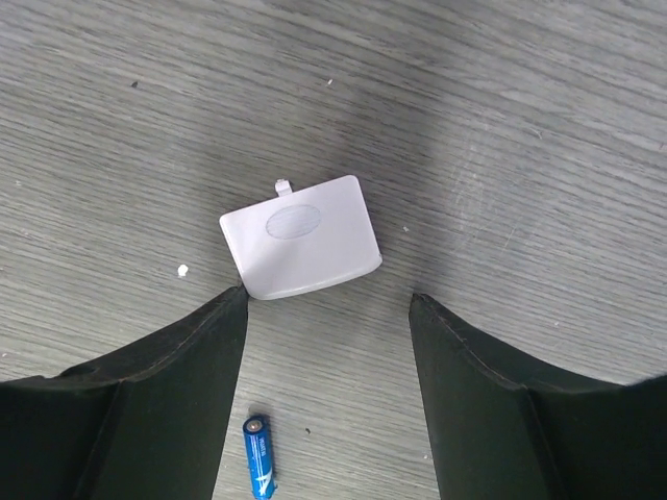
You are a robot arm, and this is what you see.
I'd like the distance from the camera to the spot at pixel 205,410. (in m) about 0.102 meters
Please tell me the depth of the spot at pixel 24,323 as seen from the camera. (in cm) about 16.1 centimeters
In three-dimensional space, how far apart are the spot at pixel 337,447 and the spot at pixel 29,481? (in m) about 0.152 meters
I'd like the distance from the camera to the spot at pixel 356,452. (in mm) about 183 millimeters
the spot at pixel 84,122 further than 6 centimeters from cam yes
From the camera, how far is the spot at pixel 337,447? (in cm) about 18.3 centimeters
